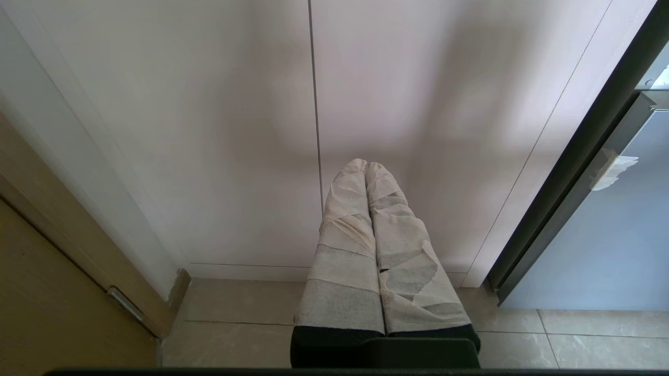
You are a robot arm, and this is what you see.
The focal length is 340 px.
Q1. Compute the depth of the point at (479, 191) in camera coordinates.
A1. Approximately 84.3 centimeters.

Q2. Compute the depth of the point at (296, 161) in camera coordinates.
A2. Approximately 79.3 centimeters.

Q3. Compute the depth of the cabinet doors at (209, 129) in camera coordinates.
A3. Approximately 73.2 centimeters.

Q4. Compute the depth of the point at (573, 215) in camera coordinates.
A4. Approximately 76.3 centimeters.

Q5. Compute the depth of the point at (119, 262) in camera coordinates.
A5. Approximately 83.3 centimeters.

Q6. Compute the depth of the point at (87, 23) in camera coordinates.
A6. Approximately 57.0 centimeters.

